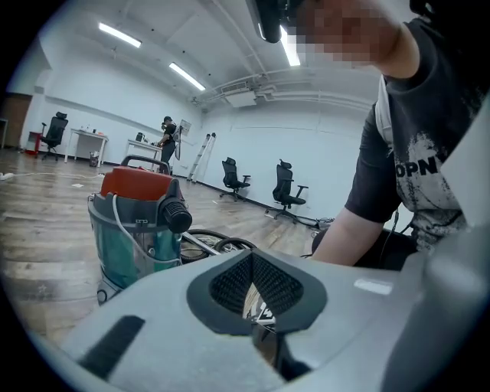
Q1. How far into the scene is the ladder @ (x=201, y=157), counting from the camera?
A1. 3631 mm

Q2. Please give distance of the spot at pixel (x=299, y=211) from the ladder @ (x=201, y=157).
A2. 3349 mm

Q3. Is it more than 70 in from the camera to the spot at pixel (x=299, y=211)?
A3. yes

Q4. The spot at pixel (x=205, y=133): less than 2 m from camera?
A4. no

